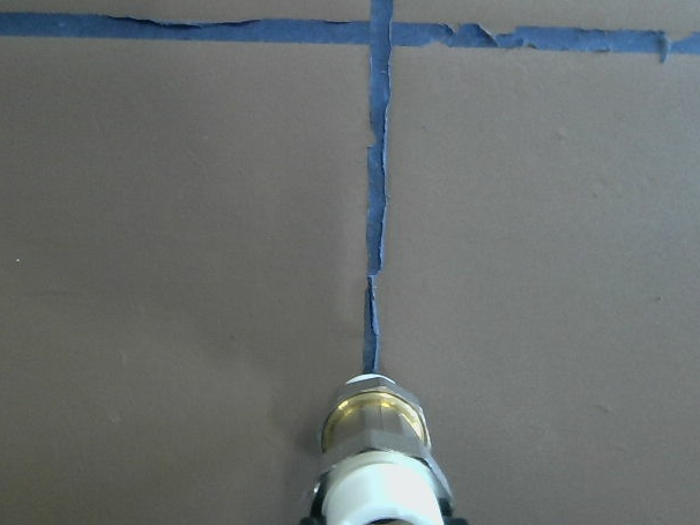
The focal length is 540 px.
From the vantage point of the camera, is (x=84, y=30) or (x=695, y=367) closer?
(x=84, y=30)

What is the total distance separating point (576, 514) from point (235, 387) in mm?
170

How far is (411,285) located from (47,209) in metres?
0.162

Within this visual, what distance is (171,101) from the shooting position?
23.0 cm

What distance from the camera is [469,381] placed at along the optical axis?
0.245 metres

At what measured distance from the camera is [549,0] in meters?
0.234

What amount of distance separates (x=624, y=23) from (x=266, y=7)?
0.156 m

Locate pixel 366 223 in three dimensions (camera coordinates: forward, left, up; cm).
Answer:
(23.8, -0.7, 1.7)

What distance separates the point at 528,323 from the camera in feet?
0.802

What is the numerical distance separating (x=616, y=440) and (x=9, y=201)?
0.960 ft

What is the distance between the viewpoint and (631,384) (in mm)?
249

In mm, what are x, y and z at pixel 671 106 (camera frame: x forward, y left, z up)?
(239, -143, 69)

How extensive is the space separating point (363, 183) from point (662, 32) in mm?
148

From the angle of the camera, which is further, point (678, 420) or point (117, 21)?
point (678, 420)

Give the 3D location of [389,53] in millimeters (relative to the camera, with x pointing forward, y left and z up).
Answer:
(233, -17, 90)

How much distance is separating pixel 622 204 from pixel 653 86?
0.176ft

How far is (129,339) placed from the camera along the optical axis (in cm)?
23.8

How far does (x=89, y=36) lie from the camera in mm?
227

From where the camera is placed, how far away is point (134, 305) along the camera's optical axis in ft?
0.776

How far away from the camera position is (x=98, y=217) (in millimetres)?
233
